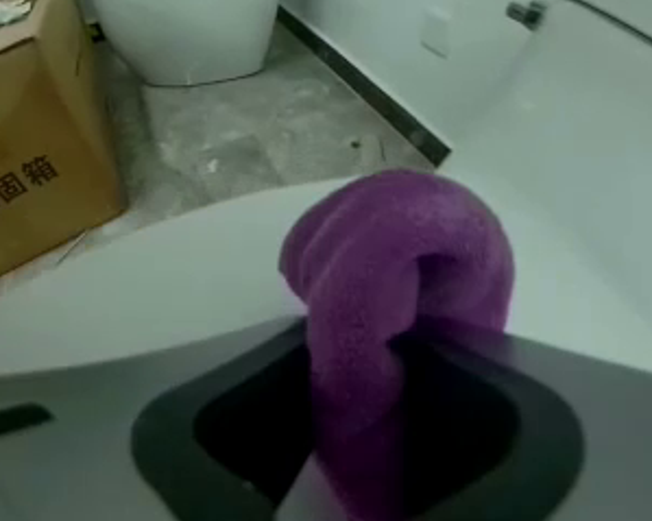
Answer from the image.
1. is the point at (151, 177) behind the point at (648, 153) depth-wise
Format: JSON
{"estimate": true}
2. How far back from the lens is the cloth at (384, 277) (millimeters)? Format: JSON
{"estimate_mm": 84}
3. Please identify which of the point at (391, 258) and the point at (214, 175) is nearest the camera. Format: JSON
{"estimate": "point at (391, 258)"}
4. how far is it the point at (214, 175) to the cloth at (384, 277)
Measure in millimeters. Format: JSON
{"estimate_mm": 854}
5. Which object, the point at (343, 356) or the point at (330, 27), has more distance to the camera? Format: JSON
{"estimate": "point at (330, 27)"}
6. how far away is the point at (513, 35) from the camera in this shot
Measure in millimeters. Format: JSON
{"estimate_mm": 464}
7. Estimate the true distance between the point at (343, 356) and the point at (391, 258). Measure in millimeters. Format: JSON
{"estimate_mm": 30}
